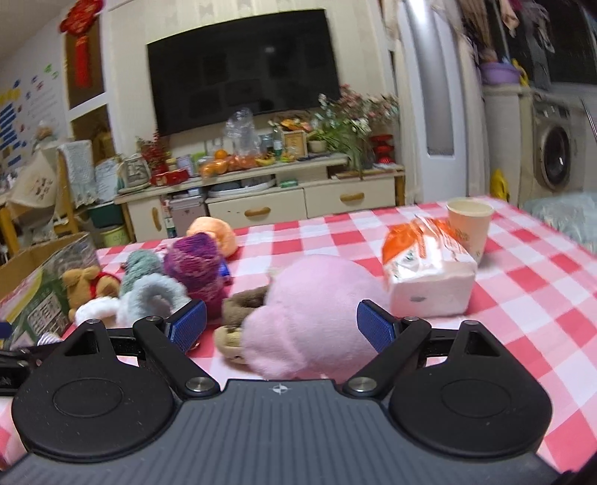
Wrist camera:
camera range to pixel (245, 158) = 50.7 inches
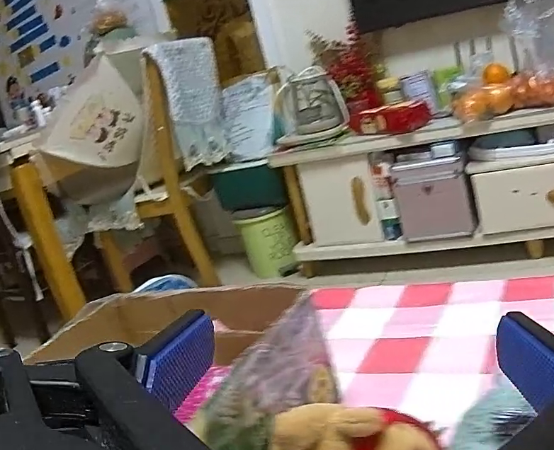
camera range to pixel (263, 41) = 65.8 inches
